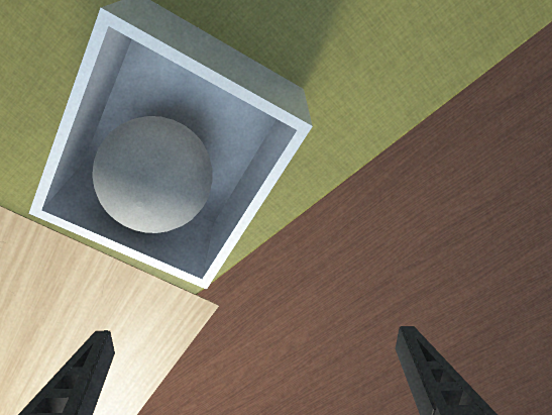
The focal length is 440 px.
the ball seen at x=152, y=174 / the bin seen at x=184, y=97 distance: 0.07 m
point x=3, y=387 / point x=495, y=396 distance: 1.58 m
point x=119, y=391 / point x=470, y=258 distance: 1.06 m
point x=57, y=234 / point x=534, y=169 distance: 1.11 m
the bin seen at x=184, y=97 distance from lens: 0.28 m
depth at the ball seen at x=152, y=174: 0.23 m
